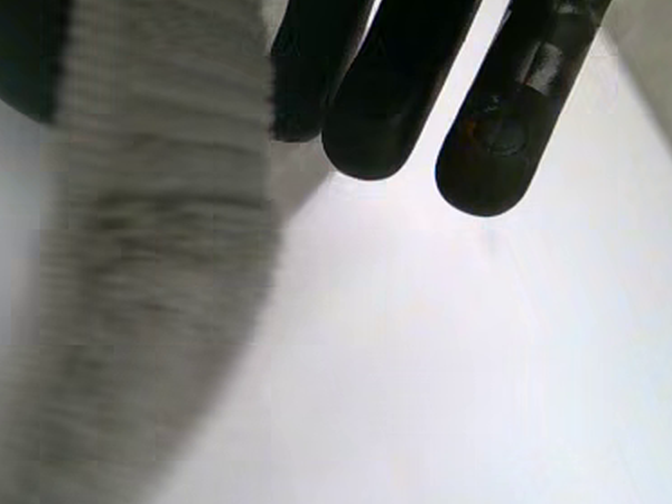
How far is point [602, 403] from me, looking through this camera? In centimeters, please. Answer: 42.4 centimeters.
